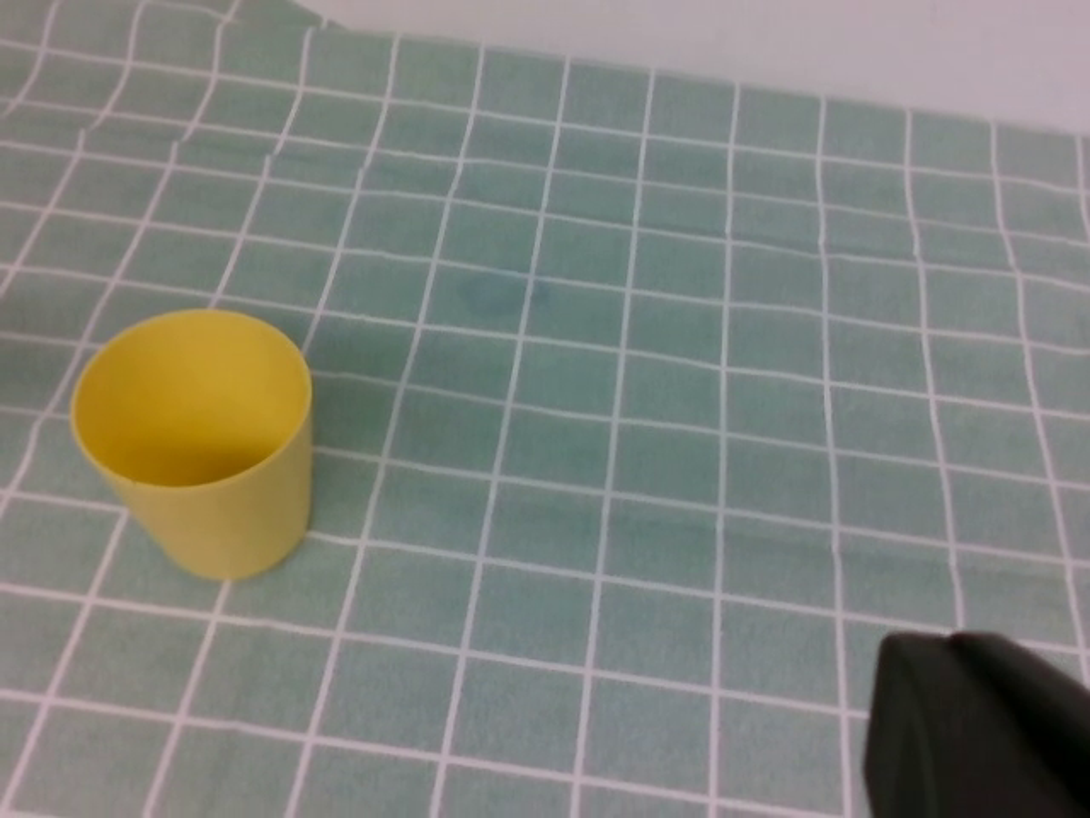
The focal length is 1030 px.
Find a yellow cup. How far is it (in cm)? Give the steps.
Position in the image: (191, 408)
Opposite edges: (191, 311), (191, 571)
Apparent size = 571 - 311 = 260 px
Actual size ≈ 9.7 cm
Depth = focal length * actual size / apparent size = 1030 * 9.7 / 260 = 38.4 cm
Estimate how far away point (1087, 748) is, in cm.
8.6
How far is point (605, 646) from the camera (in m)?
0.397
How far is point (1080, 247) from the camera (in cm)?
54.8
